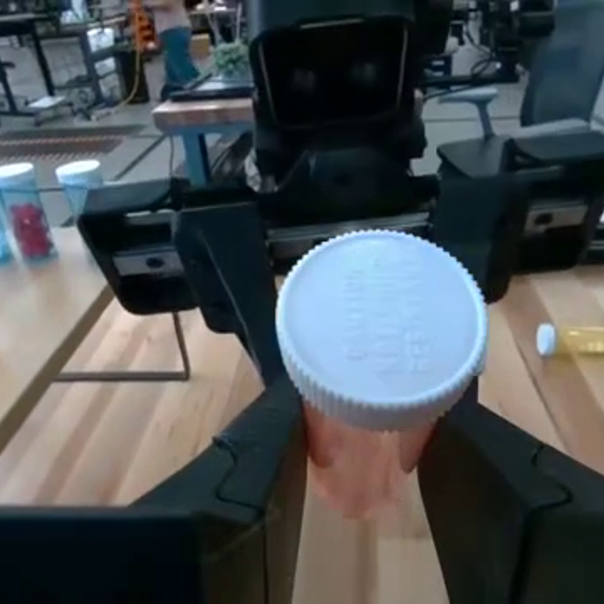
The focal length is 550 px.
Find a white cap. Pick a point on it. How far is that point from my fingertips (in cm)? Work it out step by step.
Where the fingertips would meet: at (369, 401), depth ≈ 11.0 cm
White cap: at (380, 312), depth ≈ 6.8 cm
Forward = object depth - fingertip depth = 6.8 - 11.0 = -4.2 cm
Right of the fingertips ≈ -0.3 cm
Down from the fingertips ≈ -1.8 cm
Straight-line distance = √(forward² + right² + down²) = √((-4.2)² + (-0.3)² + (-1.8)²) = 4.6 cm
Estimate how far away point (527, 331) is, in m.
0.51
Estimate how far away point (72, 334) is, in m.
0.29
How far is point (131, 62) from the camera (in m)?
5.43
